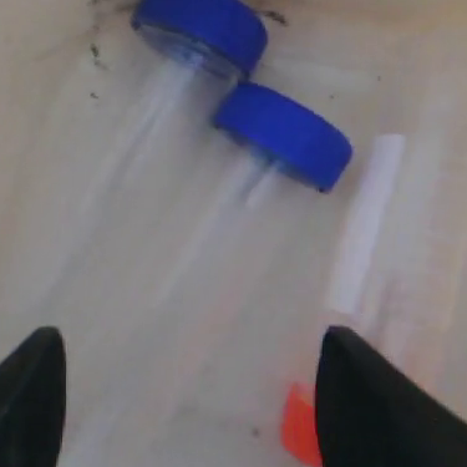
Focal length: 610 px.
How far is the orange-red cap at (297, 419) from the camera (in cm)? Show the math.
Physical span ≈ 2.0 cm
Edges: (294, 382), (302, 462)
Span in pixels = √((302 − 294)² + (462 − 382)²) = 80 px
Depth = focal length × physical span / span in pixels = 610 × 2.0 / 80 = 15.2 cm
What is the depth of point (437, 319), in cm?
16.1
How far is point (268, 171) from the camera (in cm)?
16.7
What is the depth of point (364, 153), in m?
0.167
